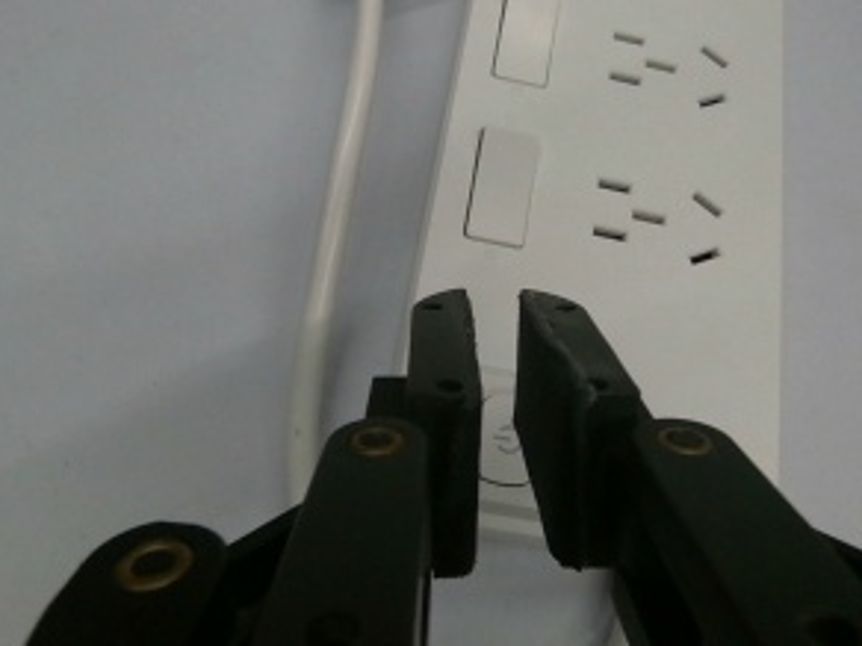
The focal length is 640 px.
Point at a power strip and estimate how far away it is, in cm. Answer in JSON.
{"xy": [606, 196], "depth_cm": 15.3}
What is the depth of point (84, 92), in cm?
17.0
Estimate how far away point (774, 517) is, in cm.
6.1
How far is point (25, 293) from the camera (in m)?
0.15
